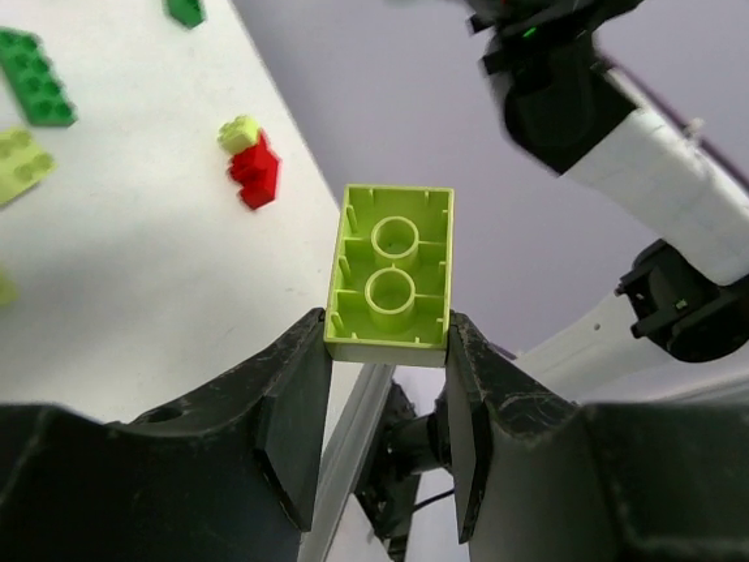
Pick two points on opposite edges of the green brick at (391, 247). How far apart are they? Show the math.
Physical span ≈ 5.2 cm
Endpoints: (384, 362), (395, 186)
Span in the image = √((395 − 384)² + (362 − 186)²) = 176 px
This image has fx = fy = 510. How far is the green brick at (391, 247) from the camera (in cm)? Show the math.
Distance from the camera = focal length × physical span / span in the image = 510 × 5.2 / 176 = 15.1 cm
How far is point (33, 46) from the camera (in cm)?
33.9
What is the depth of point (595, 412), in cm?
3.5
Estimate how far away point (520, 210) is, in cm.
77.7
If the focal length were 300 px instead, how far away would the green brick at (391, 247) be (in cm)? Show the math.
Distance from the camera = focal length × physical span / span in the image = 300 × 5.2 / 176 = 8.9 cm
